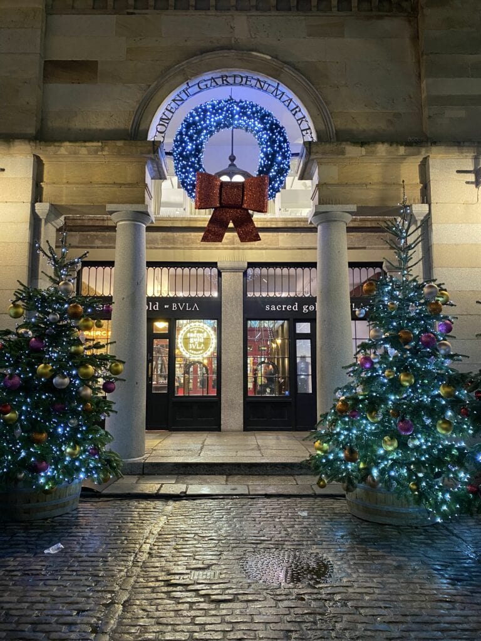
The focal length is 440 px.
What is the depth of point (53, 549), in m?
4.430
